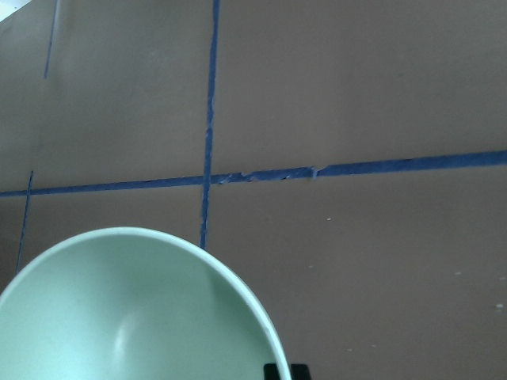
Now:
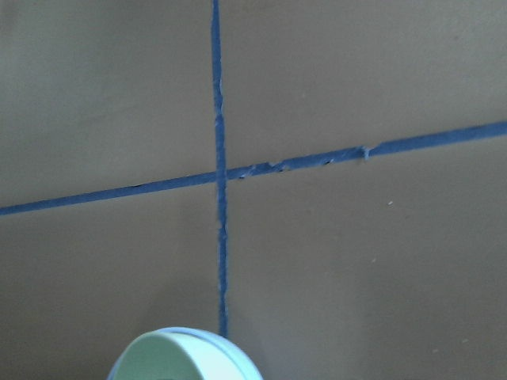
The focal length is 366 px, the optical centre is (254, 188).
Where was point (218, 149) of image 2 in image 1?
[206, 157]
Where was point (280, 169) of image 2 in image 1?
[249, 179]
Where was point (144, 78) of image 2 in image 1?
[159, 90]
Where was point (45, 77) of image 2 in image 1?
[91, 82]
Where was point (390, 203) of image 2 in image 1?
[328, 218]
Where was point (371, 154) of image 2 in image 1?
[318, 175]
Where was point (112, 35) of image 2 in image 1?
[139, 49]
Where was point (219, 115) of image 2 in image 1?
[209, 128]
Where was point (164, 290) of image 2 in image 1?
hidden
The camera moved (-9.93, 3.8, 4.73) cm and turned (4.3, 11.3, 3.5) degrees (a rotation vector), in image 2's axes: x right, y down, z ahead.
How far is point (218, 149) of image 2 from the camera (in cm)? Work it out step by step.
Match in image 1: (206, 157)
Lens distortion: small
Without the rotation = (206, 157) rotated by (-4.3, -11.3, -3.5) degrees = (129, 189)
Parallax in x = 129 - 218 = -89 px
Pixels from centre = 129 - 254 = -125 px
Depth = (focal length * move right - pixels from centre * move ahead) / parallax = (366 * (-9.93) - (-125) * 4.73) / (-89) = (-3634.38 - (-591.25)) / (-89) = -3043.13 / (-89) = 34.2 cm
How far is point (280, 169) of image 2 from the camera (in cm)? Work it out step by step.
Match in image 1: (249, 179)
Lens distortion: small
Without the rotation = (249, 179) rotated by (-4.3, -11.3, -3.5) degrees = (176, 209)
Parallax in x = 176 - 280 = -104 px
Pixels from centre = 176 - 254 = -78 px
Depth = (focal length * move right - pixels from centre * move ahead) / parallax = (366 * (-9.93) - (-78) * 4.73) / (-104) = (-3634.38 - (-368.94)) / (-104) = -3265.44 / (-104) = 31.4 cm
